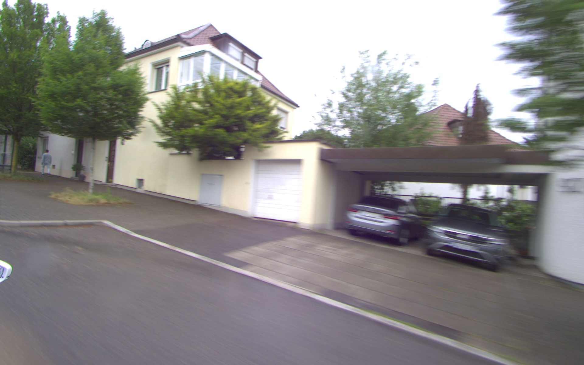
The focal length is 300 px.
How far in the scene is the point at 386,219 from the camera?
8820mm

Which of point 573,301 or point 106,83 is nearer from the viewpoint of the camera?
point 573,301

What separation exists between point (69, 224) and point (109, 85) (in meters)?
5.17

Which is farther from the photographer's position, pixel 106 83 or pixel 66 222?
pixel 106 83

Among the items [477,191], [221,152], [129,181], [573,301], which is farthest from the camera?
[477,191]

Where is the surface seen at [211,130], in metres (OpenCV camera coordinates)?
(-2.83, -2.00, 10.42)

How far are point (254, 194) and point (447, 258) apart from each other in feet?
22.2

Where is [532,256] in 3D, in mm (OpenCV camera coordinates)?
(7877, 2084, 9876)

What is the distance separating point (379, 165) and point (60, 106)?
10555 millimetres

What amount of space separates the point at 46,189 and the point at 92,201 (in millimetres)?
4372

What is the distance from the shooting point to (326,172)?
10.5 meters

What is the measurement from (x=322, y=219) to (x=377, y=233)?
217cm

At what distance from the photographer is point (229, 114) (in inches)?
407

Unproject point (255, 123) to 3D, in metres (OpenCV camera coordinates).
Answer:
(-1.45, -2.54, 11.72)

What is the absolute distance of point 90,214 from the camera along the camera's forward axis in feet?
28.1

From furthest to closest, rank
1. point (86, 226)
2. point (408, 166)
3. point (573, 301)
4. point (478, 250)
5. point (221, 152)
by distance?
point (221, 152) > point (408, 166) > point (86, 226) > point (478, 250) > point (573, 301)

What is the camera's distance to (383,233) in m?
8.69

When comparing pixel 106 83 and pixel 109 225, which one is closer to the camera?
pixel 109 225

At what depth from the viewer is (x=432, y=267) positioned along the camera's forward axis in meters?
6.87

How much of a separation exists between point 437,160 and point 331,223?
3.95 m

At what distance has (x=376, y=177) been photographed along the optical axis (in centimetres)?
1311

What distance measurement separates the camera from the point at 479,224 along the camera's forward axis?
789cm

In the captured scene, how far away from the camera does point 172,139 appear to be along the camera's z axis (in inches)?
445
